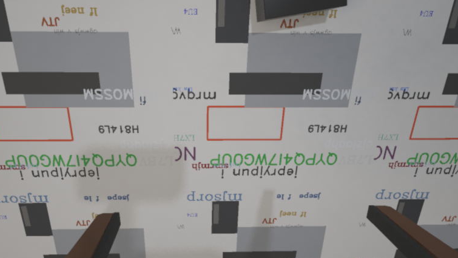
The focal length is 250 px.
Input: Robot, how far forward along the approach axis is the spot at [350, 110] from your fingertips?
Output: 10.6 centimeters
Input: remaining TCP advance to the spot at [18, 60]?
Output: 10.7 centimeters
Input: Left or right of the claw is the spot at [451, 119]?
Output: Right
